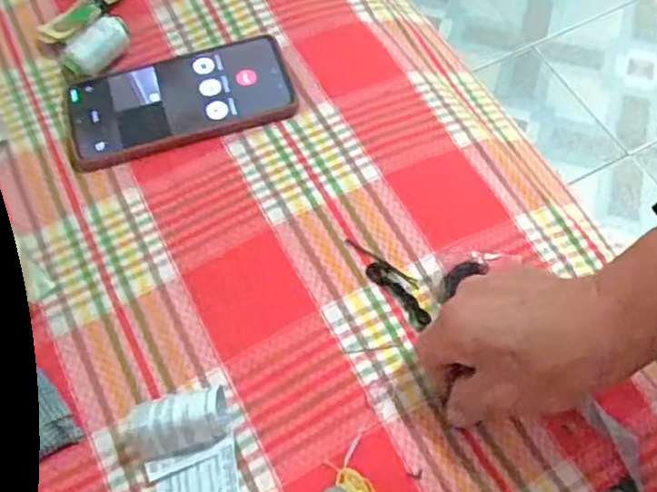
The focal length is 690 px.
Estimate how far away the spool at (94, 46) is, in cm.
52.9
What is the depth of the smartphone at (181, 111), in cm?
52.1
